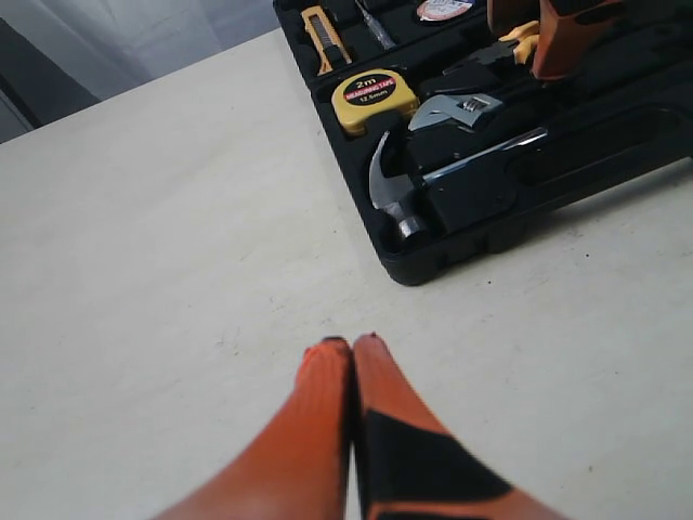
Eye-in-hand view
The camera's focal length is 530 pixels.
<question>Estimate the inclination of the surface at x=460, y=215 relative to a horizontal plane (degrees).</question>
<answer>3</answer>
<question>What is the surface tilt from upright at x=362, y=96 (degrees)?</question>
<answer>86</answer>
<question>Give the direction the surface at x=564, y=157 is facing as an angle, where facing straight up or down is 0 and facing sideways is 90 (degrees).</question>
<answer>61</answer>
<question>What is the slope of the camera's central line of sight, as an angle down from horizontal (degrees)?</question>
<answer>46</answer>
